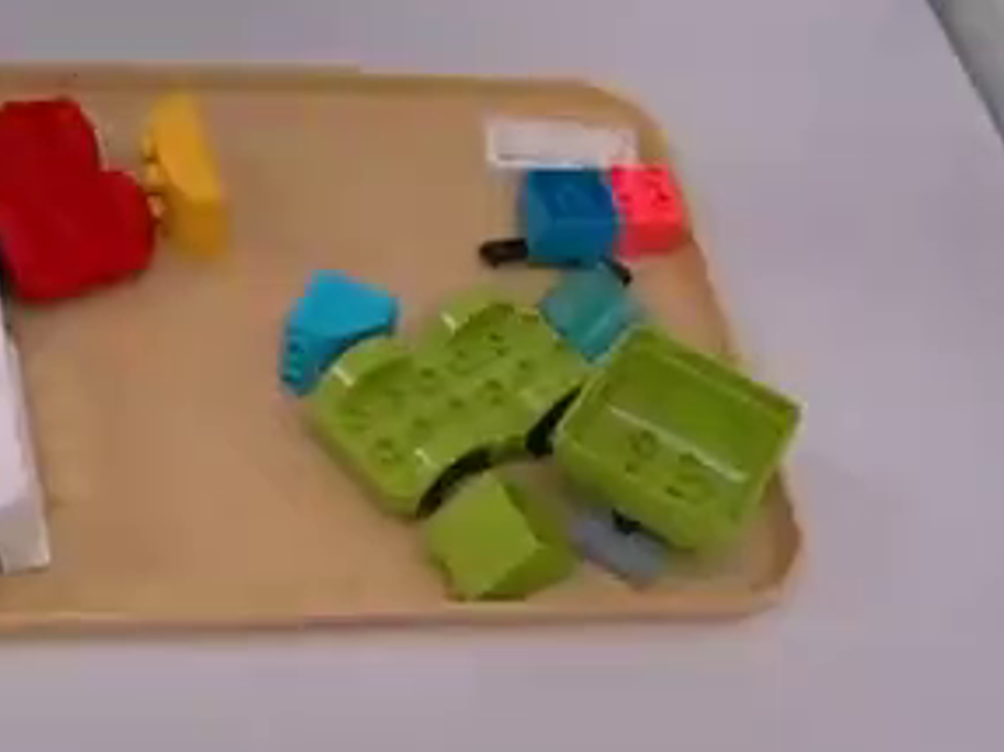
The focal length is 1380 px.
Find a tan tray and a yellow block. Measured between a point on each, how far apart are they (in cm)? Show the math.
Tan tray: at (201, 515), depth ≈ 45.4 cm
Yellow block: at (176, 148), depth ≈ 51.3 cm
Gap across the image ≈ 13.6 cm
Depth gap = 51.3 - 45.4 = 5.9 cm
Straight-line distance = √(gap across the image² + depth gap²) = √(13.6² + 5.9²) = 14.8 cm
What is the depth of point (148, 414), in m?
0.477
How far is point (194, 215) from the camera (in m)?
0.506
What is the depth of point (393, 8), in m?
0.641
